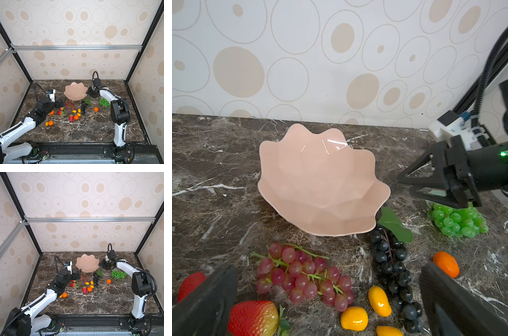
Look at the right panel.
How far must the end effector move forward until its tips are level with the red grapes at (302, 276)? 10cm.
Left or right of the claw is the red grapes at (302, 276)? Left.
